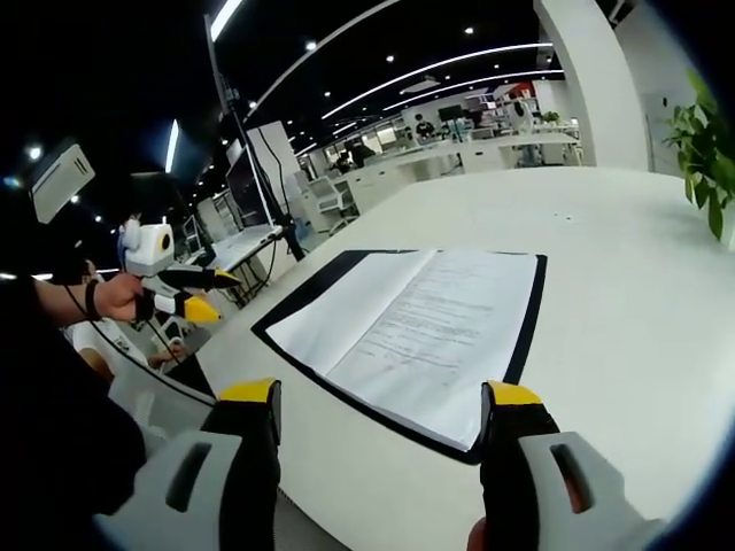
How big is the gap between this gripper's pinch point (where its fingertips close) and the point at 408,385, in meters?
0.110

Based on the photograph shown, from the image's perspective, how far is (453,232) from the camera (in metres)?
0.511

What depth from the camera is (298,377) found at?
301 millimetres

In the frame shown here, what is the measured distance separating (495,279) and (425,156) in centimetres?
260.3

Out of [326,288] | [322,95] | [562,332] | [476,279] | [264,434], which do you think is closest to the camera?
[264,434]

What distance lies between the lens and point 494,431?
0.055 m

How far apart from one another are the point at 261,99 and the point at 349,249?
158.18 inches

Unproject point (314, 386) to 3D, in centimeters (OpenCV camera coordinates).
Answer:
(-7.8, 13.3, 27.9)

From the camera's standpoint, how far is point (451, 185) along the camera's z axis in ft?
2.938

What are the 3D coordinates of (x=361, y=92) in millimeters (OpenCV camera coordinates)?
(-337, -4166, 4185)

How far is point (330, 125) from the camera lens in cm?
487.3

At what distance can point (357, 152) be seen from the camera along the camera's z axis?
4.528 metres

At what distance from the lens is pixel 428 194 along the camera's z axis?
2.859 feet

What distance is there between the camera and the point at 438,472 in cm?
14.7

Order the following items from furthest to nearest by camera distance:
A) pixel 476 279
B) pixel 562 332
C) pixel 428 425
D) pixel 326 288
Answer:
pixel 326 288 > pixel 476 279 > pixel 562 332 > pixel 428 425

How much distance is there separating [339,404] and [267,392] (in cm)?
19.3

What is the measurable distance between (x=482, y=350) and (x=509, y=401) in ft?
0.578

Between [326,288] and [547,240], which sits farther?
[326,288]

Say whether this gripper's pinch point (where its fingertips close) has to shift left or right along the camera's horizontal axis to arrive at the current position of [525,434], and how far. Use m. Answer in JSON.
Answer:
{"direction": "right", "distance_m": 0.035}

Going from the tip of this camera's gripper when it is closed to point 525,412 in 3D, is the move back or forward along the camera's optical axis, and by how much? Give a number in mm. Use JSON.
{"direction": "back", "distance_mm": 69}

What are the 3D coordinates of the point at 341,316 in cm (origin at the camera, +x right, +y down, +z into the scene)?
(-5.5, 5.6, 38.2)

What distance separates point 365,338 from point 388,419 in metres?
0.122

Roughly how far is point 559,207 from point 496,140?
2.521 metres

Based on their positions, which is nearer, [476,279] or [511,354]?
[511,354]

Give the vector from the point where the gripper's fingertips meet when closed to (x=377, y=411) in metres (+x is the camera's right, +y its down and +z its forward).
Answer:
(-0.003, 0.070, 0.095)

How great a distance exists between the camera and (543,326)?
22.2 centimetres

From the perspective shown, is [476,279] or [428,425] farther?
[476,279]
